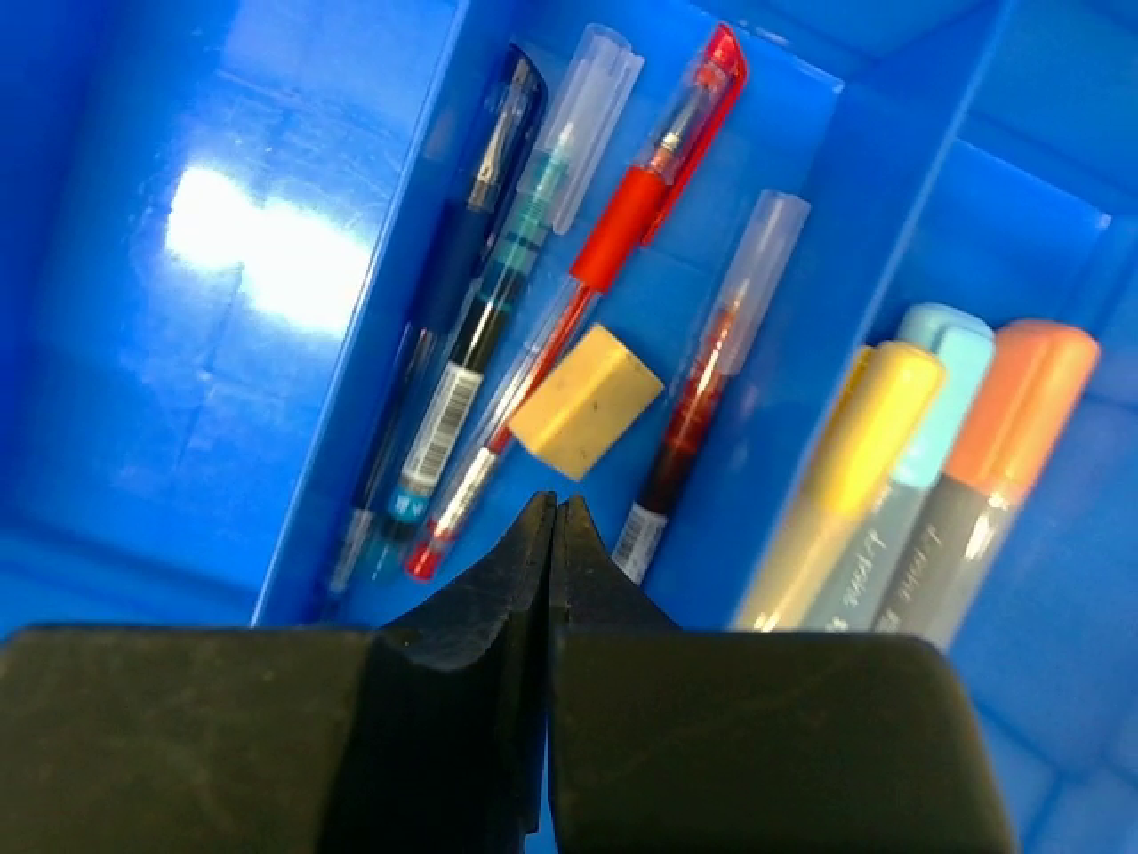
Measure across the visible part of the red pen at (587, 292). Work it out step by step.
Real span ≈ 18.3 cm
Edges: (415, 577), (738, 43)
Span in the image = √((738 − 415)² + (577 − 43)²) = 624 px
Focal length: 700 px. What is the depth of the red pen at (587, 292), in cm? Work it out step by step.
Depth = focal length × real span ÷ span in the image = 700 × 18.3 ÷ 624 = 20.5 cm
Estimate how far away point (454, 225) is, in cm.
19.9
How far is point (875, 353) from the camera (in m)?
0.190
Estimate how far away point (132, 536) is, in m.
0.212
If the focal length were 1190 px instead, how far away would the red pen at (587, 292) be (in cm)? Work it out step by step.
Depth = focal length × real span ÷ span in the image = 1190 × 18.3 ÷ 624 = 34.9 cm
